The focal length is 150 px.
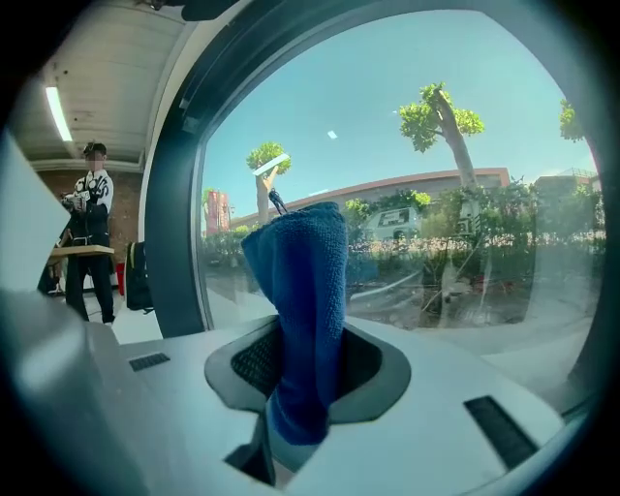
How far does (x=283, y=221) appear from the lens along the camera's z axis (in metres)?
0.082

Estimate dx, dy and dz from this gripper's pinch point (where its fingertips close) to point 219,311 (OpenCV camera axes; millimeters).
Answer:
(-251, 135, 243)

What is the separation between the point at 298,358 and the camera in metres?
0.076

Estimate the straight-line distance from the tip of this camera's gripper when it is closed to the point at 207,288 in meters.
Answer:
0.381

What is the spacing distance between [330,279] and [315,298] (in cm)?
1.4

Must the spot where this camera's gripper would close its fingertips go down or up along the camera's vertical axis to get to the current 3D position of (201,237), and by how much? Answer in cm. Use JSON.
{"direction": "up", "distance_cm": 7.1}

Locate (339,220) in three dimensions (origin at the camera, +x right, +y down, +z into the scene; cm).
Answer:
(1.5, -1.3, 8.0)

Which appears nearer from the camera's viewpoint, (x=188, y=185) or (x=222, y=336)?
(x=222, y=336)

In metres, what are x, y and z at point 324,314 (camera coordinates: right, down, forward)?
(0.006, 0.036, 0.072)

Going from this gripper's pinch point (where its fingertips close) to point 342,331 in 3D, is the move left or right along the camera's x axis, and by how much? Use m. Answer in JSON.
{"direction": "right", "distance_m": 0.024}

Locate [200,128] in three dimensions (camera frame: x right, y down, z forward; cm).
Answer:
(-31.3, -32.6, 28.4)

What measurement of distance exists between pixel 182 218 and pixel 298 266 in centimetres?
40.6

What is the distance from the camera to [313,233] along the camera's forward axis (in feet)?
0.247

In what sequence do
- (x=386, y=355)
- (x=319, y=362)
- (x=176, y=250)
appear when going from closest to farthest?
(x=386, y=355)
(x=319, y=362)
(x=176, y=250)

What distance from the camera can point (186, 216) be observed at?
312mm

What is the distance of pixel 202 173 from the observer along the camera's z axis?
1.097 feet

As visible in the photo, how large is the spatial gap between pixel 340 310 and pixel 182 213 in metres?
0.436

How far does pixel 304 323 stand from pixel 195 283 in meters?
0.404

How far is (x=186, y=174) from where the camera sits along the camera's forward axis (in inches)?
11.94

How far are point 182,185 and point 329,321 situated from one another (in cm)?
46.3

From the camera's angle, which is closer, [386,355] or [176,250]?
[386,355]

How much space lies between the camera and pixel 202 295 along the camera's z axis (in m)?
0.340

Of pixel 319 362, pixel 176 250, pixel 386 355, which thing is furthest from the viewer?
pixel 176 250

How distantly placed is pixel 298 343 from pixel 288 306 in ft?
0.078

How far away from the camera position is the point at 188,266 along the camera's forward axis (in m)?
0.317

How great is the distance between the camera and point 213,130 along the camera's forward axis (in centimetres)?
29.5
